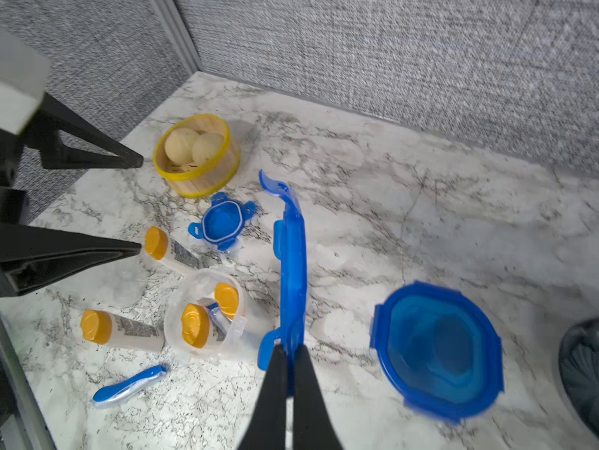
[request] For this image, determine the depth of point [504, 127]. Report lengths in centimetres.
[reply] 39.7 centimetres
[request] I'd like the distance from the camera to point [422, 425]. Report lengths in centimetres.
[reply] 28.8 centimetres
[request] I'd like the distance from the camera to point [449, 86]. Report lengths in centimetres.
[reply] 40.8 centimetres
[request] does the camera sit more than 40 centimetres from point [143, 26]
[reply] yes
[request] What depth does the camera see point [106, 105] at in centimetres?
[reply] 66.1 centimetres
[request] From the camera, how far is point [126, 38] in centimetres?
[reply] 64.0 centimetres
[request] Does the gap between the lens and point [521, 287] exceed 50 centimetres?
[reply] no
[request] Any idea how far point [521, 287] is from point [504, 127] in centimetres?
[reply] 22.7 centimetres
